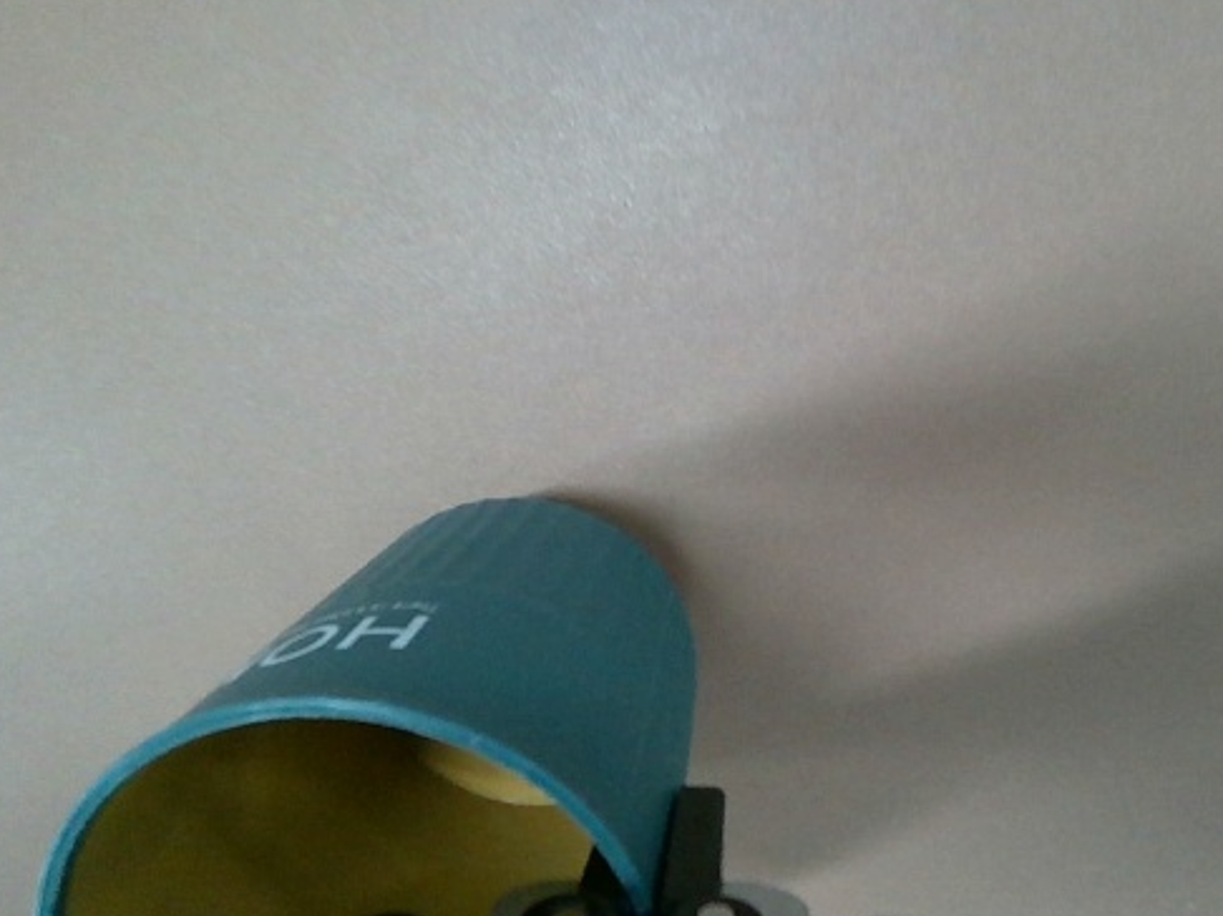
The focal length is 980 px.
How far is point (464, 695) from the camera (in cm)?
12.2
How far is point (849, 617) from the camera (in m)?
0.215
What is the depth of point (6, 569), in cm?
24.0
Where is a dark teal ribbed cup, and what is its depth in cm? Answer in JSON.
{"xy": [469, 720], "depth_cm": 11.8}
